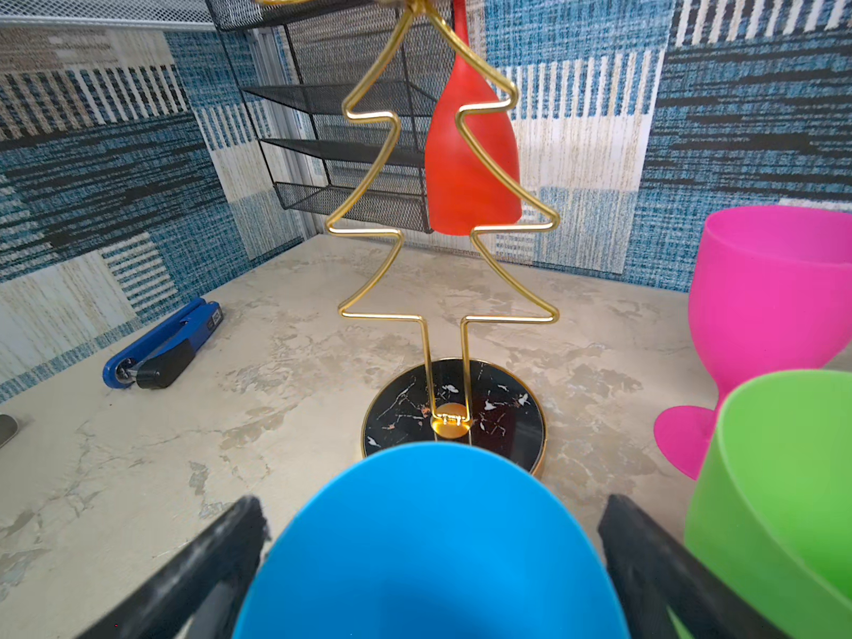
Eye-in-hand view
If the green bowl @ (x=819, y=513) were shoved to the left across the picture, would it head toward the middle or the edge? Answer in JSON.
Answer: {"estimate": "the middle"}
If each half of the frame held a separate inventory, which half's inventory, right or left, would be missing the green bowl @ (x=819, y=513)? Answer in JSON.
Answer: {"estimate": "left"}
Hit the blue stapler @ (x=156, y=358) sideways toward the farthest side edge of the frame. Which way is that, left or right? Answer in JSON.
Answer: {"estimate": "right"}
